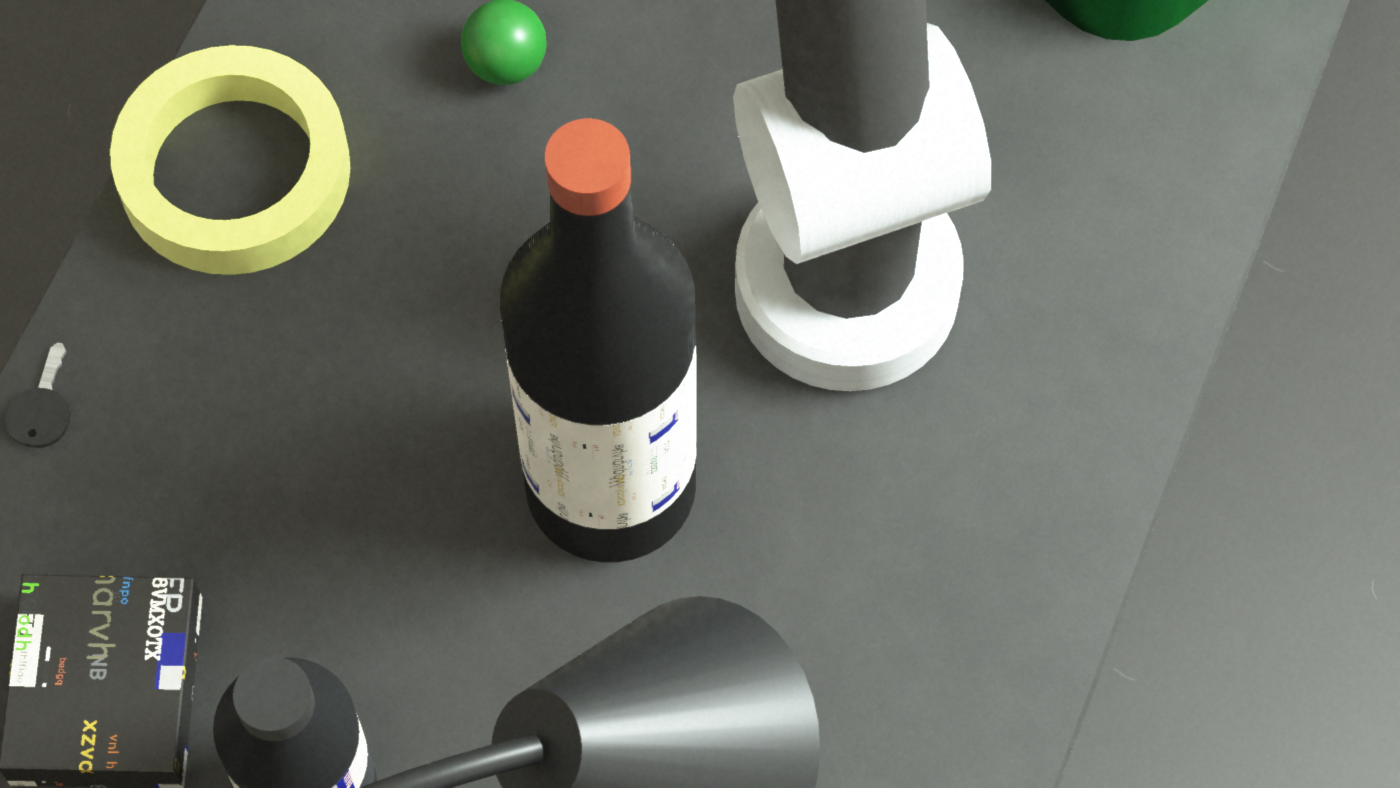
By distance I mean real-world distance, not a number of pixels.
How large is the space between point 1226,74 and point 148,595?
555mm

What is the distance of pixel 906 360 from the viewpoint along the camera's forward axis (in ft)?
4.417

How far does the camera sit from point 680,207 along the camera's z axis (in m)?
1.403

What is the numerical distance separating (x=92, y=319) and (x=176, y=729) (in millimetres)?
213

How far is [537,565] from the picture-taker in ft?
4.366

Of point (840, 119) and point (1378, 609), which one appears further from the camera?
point (1378, 609)

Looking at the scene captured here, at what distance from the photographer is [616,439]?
1209 millimetres

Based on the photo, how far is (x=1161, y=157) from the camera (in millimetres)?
1414

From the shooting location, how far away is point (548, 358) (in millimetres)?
1158

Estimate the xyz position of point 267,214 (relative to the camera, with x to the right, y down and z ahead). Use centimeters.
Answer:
(-19.6, -8.1, 137.5)

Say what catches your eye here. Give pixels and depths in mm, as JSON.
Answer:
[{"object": "key", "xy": [40, 408], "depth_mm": 1358}, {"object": "ball", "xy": [503, 42], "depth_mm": 1397}]

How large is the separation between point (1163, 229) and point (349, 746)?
0.457 metres

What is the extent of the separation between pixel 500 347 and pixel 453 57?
6.05 inches

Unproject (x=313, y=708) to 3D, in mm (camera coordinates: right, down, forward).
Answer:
(-151, 122, 1182)

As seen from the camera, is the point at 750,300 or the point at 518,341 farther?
the point at 750,300

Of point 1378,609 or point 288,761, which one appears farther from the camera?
point 1378,609

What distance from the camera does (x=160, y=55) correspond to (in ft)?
7.060

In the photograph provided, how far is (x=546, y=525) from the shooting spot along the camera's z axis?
1.322 meters
